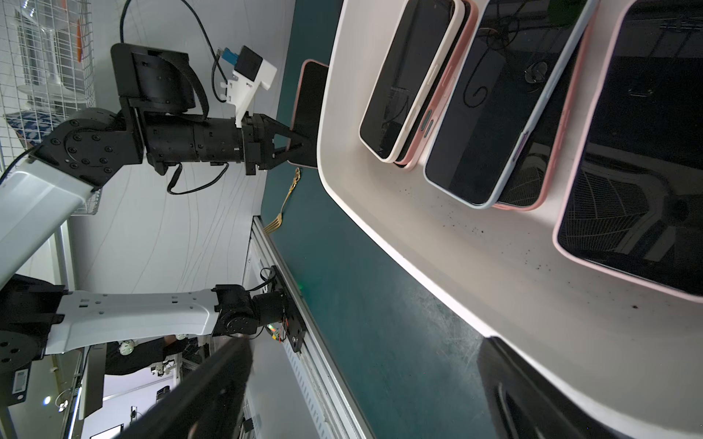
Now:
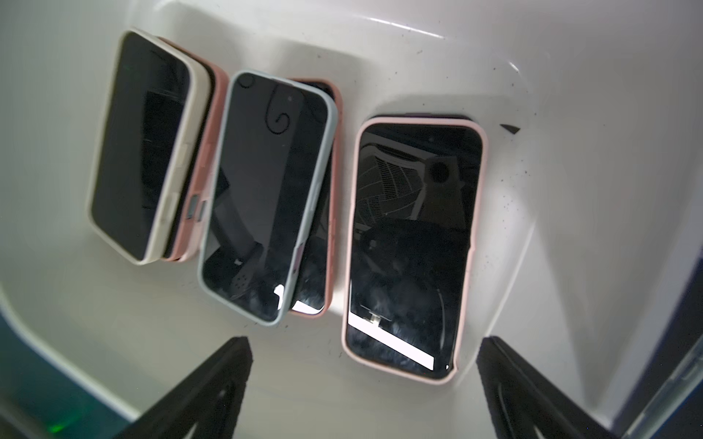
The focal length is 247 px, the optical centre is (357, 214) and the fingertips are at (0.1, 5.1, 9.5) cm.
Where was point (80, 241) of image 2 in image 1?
[352, 148]
